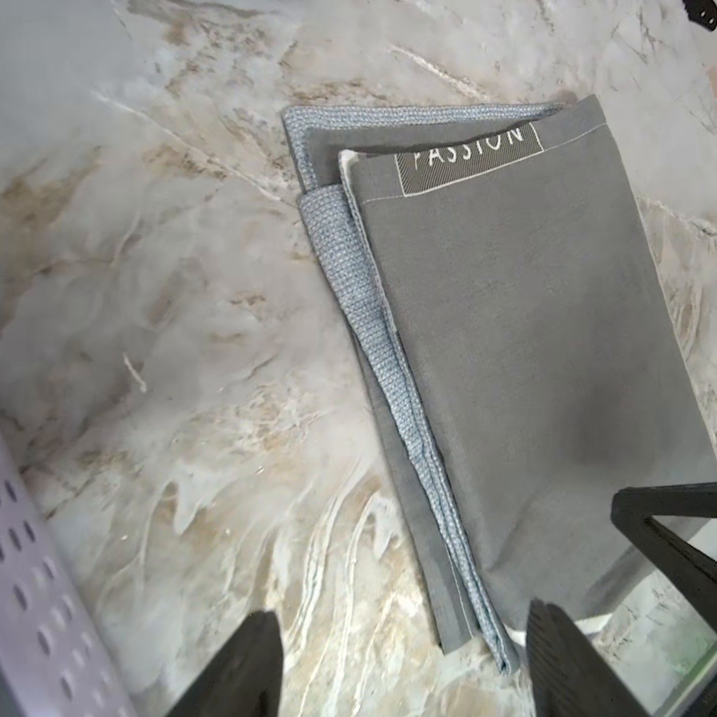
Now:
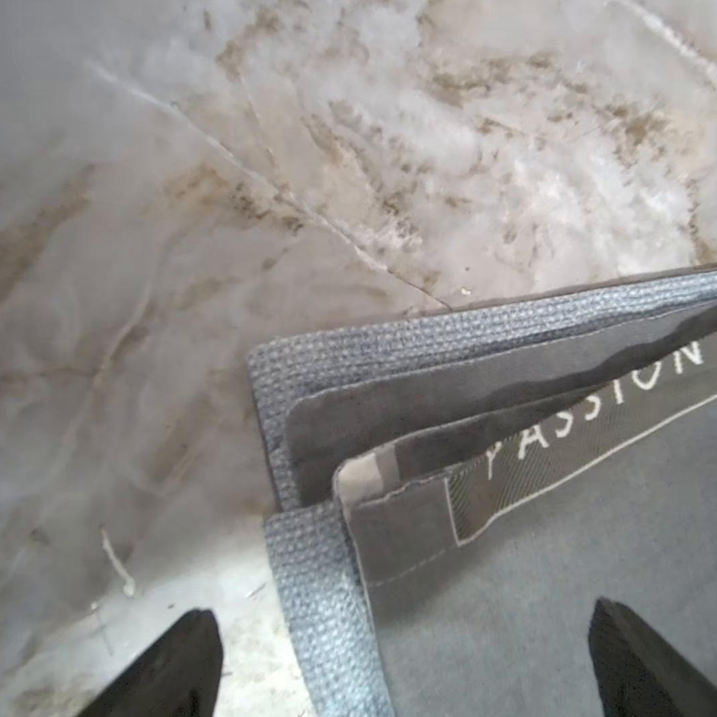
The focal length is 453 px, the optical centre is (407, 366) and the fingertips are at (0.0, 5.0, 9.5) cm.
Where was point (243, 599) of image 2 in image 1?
[216, 394]
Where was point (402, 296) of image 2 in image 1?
[290, 214]
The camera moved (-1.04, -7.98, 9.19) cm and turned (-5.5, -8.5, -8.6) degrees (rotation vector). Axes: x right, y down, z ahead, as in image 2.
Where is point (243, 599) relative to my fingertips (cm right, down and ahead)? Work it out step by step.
Same point in image 1: (216, 394)
Lens distortion: small
With the camera's turn undone = (216, 394) rotated by (5.5, 8.5, 8.6) degrees = (292, 328)
Parallax in y = 328 - 599 = -271 px
Pixels from centre = 328 - 366 = -38 px
Depth = (focal length × move down - pixels from centre × move ahead) / parallax = (453 × (-7.98) - (-38) × 9.19) / (-271) = (-3614.94 - (-349.22)) / (-271) = -3265.72 / (-271) = 12.1 cm
Right of the camera ≈ -4.3 cm
Down from the camera ≈ 5.8 cm
From the fingertips = (right, down, depth) - fingertips = (-4.3, 5.8, 12.1) - (0.0, 5.0, 9.5) = (-4.3, 0.8, 2.6) cm
Would the fingertips close on that exact spot? no
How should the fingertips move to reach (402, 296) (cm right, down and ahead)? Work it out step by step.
Same point in image 1: (290, 214)
Lens distortion: small, but non-square pixels can throw off triangulation
Depth by eye ≈ 13.4 cm
Right of the camera ≈ -0.2 cm
Down from the camera ≈ -1.9 cm
From the fingertips = (right, down, depth) - fingertips = (-0.2, -1.9, 13.4) - (0.0, 5.0, 9.5) = (-0.2, -6.9, 3.9) cm
Would the fingertips close on that exact spot? no
